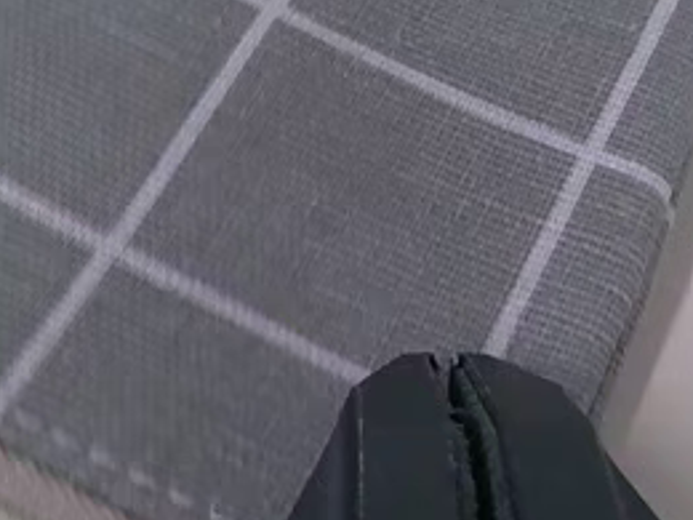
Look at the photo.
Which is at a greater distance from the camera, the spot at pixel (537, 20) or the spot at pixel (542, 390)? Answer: The spot at pixel (537, 20)
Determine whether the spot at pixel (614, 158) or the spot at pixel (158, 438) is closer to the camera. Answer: The spot at pixel (158, 438)
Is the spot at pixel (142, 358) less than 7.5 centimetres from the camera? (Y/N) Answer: N
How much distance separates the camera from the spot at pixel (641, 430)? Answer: 10.4 centimetres
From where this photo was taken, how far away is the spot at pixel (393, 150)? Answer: 11.4 centimetres
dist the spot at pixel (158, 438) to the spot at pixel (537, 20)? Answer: 6.7 centimetres
